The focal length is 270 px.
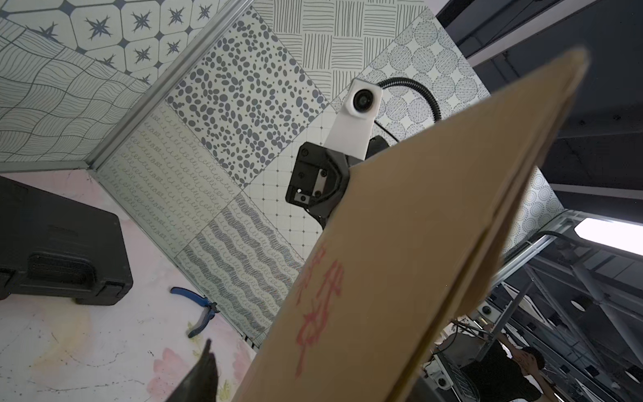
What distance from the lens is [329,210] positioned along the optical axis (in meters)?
0.264

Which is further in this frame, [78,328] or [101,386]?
[78,328]

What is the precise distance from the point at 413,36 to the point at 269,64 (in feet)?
1.280

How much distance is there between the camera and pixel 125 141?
768 mm

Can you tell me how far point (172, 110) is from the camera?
0.767 metres

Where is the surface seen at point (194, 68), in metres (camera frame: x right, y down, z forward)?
(-0.355, -0.343, 0.758)

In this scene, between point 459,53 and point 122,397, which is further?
point 459,53

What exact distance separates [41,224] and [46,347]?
0.178 metres

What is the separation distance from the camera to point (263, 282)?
83.9 centimetres

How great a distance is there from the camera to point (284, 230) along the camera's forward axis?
82.0cm

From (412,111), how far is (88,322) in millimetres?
850

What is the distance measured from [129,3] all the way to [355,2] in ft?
1.740

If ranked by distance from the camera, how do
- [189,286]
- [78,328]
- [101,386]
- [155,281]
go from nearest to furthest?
[101,386] < [78,328] < [155,281] < [189,286]

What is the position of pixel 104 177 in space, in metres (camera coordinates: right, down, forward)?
(-0.645, -0.064, 0.776)

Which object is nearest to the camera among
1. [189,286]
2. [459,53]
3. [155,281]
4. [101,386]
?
[101,386]

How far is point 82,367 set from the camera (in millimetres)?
390

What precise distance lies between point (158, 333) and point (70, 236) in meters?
0.244

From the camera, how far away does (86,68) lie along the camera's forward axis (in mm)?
520

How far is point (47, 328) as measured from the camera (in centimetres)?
38.3

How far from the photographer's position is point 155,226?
2.638ft

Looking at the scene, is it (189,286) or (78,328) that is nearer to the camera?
(78,328)

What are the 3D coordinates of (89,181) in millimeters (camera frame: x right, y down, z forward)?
(-596, -45, 668)

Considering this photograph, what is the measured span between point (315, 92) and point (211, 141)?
0.321 meters
